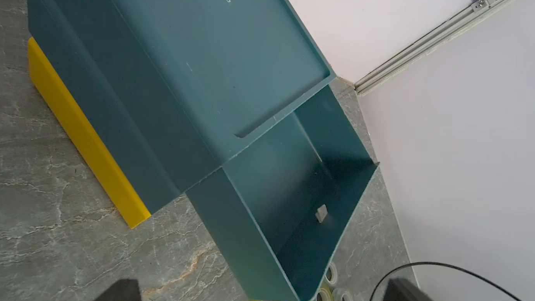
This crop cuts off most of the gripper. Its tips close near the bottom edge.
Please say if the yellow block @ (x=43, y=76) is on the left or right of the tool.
Left.
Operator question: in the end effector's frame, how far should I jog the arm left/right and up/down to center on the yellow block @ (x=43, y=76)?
219 millimeters left / 26 millimeters up.
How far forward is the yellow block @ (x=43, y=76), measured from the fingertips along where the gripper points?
Approx. 205 millimeters.
